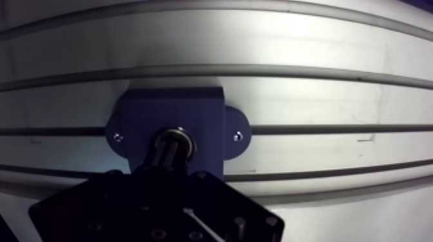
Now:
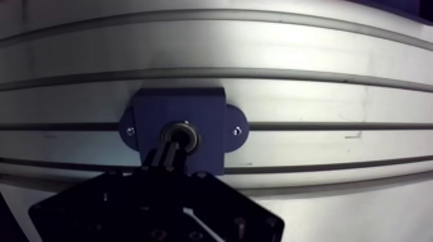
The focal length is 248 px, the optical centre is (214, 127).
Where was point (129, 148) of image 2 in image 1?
[117, 156]
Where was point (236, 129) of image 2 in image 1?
[236, 134]
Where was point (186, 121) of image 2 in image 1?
[180, 128]
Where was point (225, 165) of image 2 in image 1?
[225, 173]
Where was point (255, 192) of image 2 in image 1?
[258, 200]
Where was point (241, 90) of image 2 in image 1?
[243, 90]
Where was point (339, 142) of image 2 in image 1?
[351, 146]
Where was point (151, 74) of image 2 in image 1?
[139, 73]
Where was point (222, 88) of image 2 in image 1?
[221, 88]
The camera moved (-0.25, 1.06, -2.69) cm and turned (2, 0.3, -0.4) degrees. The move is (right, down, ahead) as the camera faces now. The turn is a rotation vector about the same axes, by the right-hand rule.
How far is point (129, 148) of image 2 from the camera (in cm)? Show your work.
Match in image 1: (117, 156)
Lens distortion: too large to triangulate
Estimated depth ≈ 23.7 cm
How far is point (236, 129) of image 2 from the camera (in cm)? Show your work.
Match in image 1: (236, 134)
Lens distortion: small
Corrected for the turn = (236, 134) rotated by (-2, -0.3, 0.4) degrees = (235, 143)
Shift in y = 143 − 129 = 14 px
Pixels from centre = 143 − 127 = 16 px
Depth = (focal length × move down − pixels from centre × move ahead) ÷ shift = (248 × 1.06 − 16 × (-2.69)) ÷ 14 = (262.88 − (-43.04)) ÷ 14 = 305.92 ÷ 14 = 21.9 cm
